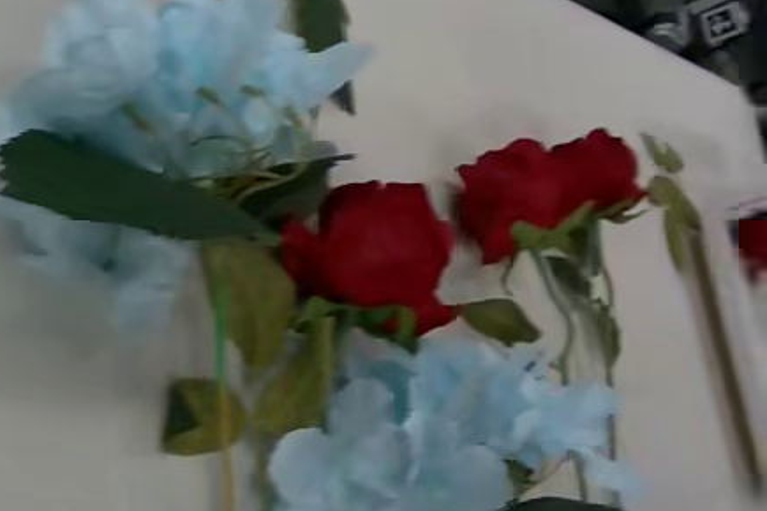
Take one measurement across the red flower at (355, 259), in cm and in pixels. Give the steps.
Actual span ≈ 7.7 cm
Opposite edges: (281, 259), (448, 259)
Apparent span = 448 - 281 = 167 px
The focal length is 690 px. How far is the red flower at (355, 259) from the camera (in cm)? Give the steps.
Depth = focal length × actual span / apparent span = 690 × 7.7 / 167 = 31.8 cm
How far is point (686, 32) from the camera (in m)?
2.18
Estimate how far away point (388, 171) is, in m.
0.43
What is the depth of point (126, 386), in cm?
28.2
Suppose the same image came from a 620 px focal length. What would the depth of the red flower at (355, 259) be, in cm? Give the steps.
Depth = focal length × actual span / apparent span = 620 × 7.7 / 167 = 28.6 cm
